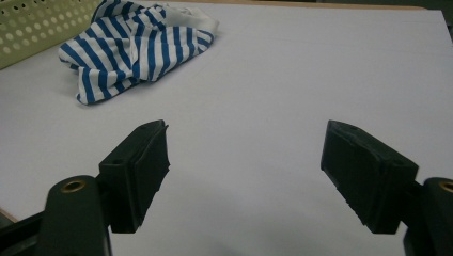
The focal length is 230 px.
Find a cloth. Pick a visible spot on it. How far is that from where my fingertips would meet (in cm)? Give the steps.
Where the fingertips would meet: at (244, 141), depth ≈ 11.2 cm
Cloth: at (134, 48), depth ≈ 29.3 cm
Ahead = object depth - fingertip depth = 29.3 - 11.2 = 18.1 cm
Right of the fingertips ≈ -12.5 cm
Down from the fingertips ≈ -10.7 cm
Straight-line distance = √(ahead² + right² + down²) = √(18.1² + (-12.5)² + (-10.7)²) = 24.5 cm
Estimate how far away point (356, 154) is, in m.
0.08
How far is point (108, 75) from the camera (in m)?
0.27
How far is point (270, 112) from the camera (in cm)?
22.6
